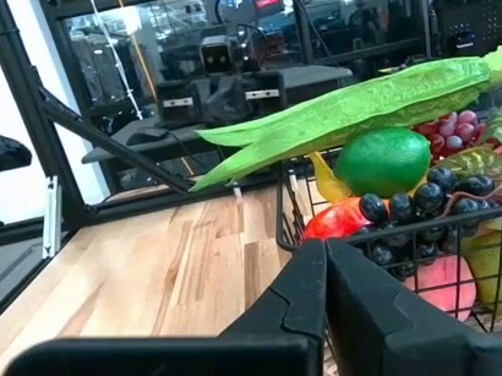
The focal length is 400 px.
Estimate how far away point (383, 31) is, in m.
3.583
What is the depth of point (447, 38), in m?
2.167
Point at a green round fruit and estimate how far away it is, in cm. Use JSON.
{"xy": [382, 165], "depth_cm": 33.7}
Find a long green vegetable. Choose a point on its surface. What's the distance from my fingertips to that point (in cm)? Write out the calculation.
Where the fingertips would meet: at (328, 251), depth ≈ 10.9 cm
Long green vegetable: at (400, 99), depth ≈ 34.7 cm
Ahead = object depth − fingertip depth = 34.7 − 10.9 = 23.8 cm
Right of the fingertips ≈ 8.7 cm
Down from the fingertips ≈ -9.3 cm
Straight-line distance = √(ahead² + right² + down²) = √(23.8² + 8.7² + (-9.3)²) = 27.0 cm
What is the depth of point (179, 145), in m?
1.061
